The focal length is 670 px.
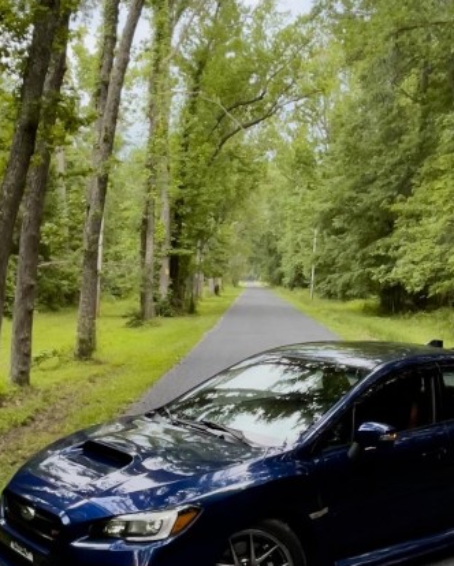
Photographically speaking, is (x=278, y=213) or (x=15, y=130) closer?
(x=15, y=130)

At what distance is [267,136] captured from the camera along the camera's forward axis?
30.0m

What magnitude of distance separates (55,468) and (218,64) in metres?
24.3

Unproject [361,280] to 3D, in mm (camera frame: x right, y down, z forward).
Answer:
(6133, -103, 29420)

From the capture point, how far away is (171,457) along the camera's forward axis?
13.2 feet

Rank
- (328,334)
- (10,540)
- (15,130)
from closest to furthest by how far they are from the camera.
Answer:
1. (10,540)
2. (15,130)
3. (328,334)

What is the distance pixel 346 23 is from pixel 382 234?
938 centimetres

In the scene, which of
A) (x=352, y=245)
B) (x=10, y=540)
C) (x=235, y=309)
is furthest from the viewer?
(x=235, y=309)

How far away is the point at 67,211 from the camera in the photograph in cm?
2160

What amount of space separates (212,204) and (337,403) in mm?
25988

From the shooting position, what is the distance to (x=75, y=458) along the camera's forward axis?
4.25 m

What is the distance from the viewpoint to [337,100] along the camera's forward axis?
34.3m

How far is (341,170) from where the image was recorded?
29.3 meters

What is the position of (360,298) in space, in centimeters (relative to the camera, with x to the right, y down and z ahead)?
(686, 79, 3323)

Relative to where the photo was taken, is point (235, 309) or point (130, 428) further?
point (235, 309)

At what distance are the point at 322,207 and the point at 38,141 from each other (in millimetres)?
19959

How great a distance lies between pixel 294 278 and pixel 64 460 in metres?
60.6

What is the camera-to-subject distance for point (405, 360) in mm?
4625

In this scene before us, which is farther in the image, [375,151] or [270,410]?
[375,151]

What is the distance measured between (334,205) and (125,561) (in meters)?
26.8

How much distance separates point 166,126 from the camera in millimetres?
22703

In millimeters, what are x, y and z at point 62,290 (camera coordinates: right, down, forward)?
(-7206, 328, 31095)

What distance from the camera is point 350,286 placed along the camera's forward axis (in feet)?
99.9
